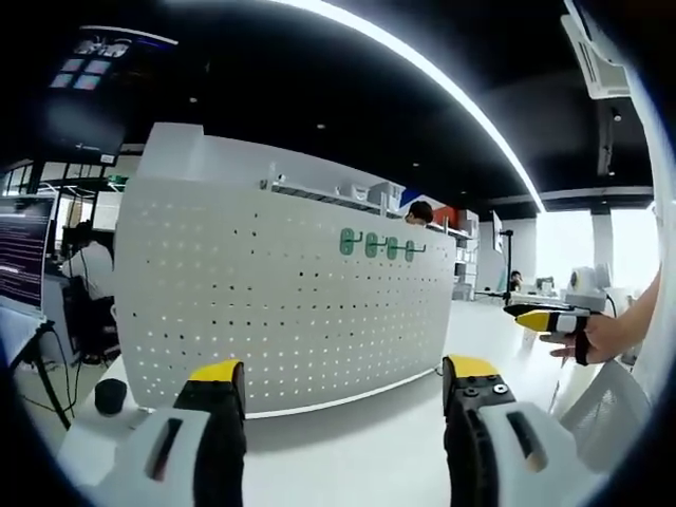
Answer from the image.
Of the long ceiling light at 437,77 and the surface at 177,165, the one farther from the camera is the surface at 177,165.
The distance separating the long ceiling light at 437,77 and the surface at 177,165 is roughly 2.8 metres.
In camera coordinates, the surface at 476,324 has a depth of 1.0 metres.
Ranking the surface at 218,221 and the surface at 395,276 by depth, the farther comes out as the surface at 395,276.
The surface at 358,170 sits 3.4 metres from the camera.
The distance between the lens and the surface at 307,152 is 2.9 metres.
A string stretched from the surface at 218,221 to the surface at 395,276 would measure 0.3 metres.
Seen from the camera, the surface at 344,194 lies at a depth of 3.0 metres.
